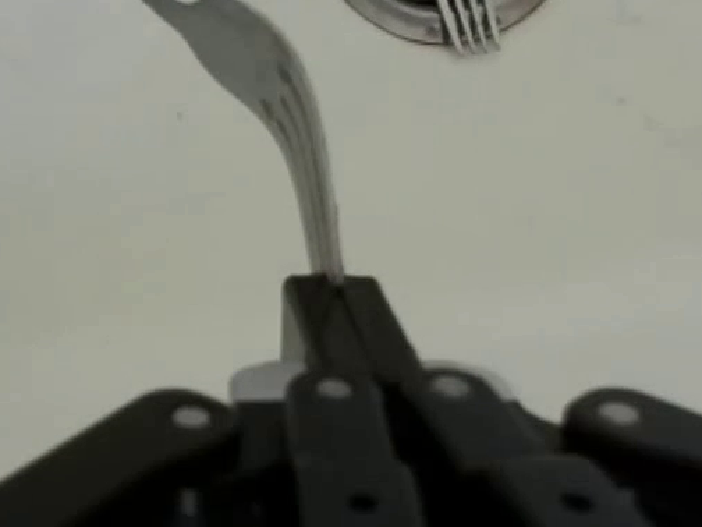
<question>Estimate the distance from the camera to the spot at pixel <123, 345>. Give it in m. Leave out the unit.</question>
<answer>0.384</answer>
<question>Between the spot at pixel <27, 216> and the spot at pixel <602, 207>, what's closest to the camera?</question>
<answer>spot at pixel <27, 216></answer>
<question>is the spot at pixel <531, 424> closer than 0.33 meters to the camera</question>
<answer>Yes</answer>
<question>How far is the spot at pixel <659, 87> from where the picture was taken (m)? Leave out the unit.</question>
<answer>0.440</answer>
